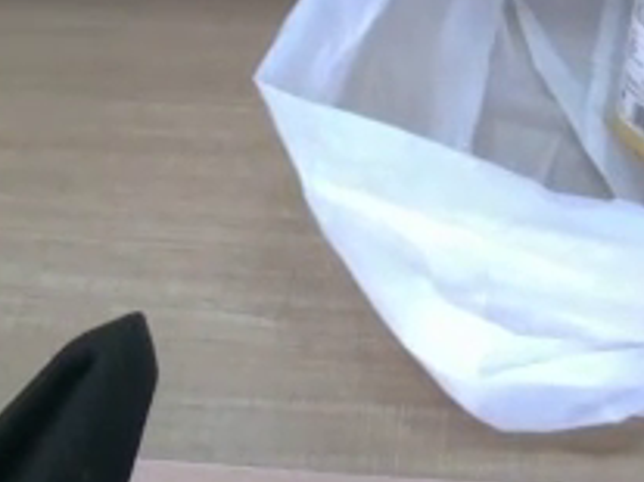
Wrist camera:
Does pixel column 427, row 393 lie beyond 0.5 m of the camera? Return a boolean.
False

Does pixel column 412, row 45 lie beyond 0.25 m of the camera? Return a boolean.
True

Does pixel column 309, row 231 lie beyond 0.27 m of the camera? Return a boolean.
True

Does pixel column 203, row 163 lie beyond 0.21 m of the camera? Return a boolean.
True

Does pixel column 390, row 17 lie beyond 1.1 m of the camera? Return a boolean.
False

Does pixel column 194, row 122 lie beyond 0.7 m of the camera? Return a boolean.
False

